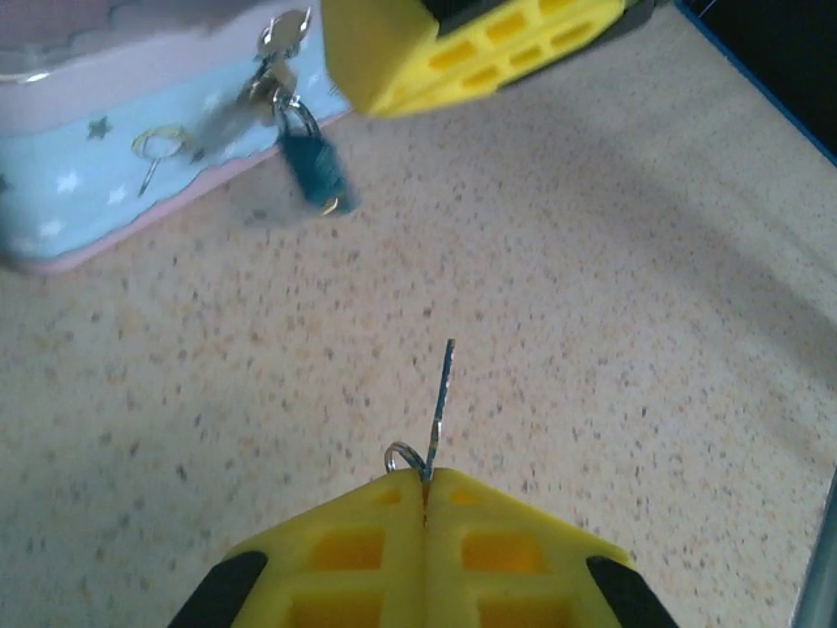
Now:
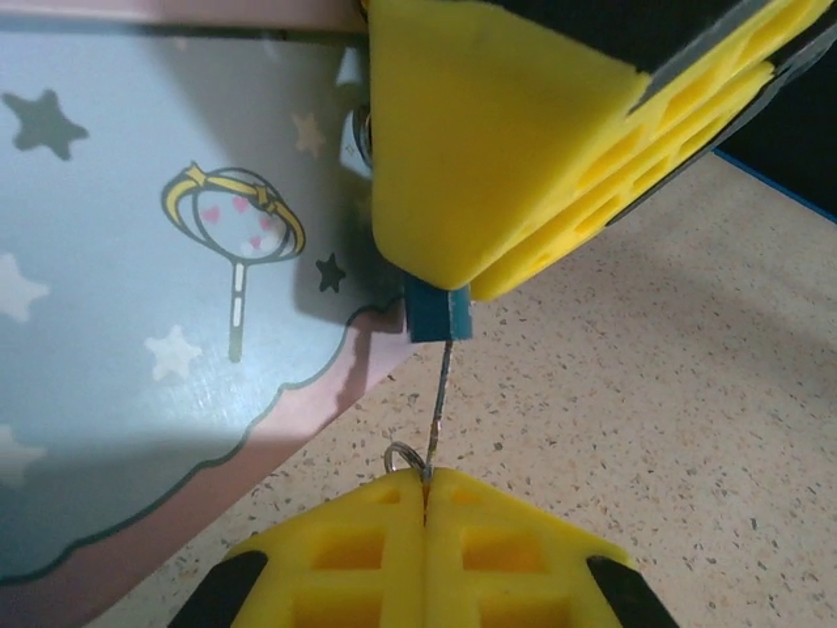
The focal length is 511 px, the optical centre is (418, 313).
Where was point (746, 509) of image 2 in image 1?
[641, 399]
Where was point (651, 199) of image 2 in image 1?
[645, 97]
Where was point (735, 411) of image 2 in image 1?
[660, 316]
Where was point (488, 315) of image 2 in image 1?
[445, 188]
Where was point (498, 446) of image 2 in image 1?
[427, 313]
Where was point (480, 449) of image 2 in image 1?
[409, 312]
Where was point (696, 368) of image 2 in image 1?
[636, 272]
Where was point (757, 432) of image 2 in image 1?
[674, 337]
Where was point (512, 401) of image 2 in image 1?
[449, 273]
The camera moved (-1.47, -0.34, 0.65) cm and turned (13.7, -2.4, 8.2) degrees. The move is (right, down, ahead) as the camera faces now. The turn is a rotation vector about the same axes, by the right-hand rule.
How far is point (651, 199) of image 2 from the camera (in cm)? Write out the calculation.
Same point in image 1: (645, 97)
Lens distortion: small
With the camera's turn undone = (645, 97) rotated by (-13.7, 2.4, -8.2) degrees = (630, 198)
Disparity in x = 630 − 651 = -21 px
Pixels from centre = 630 − 418 = 212 px
Depth = (focal length × move right − pixels from centre × move ahead) / disparity = (511 × (-1.47) − 212 × 0.65) / (-21) = (-751.17 − 137.8) / (-21) = -888.97 / (-21) = 42.3 cm
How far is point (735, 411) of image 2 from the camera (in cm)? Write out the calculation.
Same point in image 1: (660, 316)
Lens distortion: small
With the camera's turn undone = (660, 316) rotated by (-13.7, 2.4, -8.2) degrees = (699, 403)
Disparity in x = 699 − 735 = -36 px
Pixels from centre = 699 − 418 = 281 px
Depth = (focal length × move right − pixels from centre × move ahead) / disparity = (511 × (-1.47) − 281 × 0.65) / (-36) = (-751.17 − 182.65) / (-36) = -933.82 / (-36) = 25.9 cm
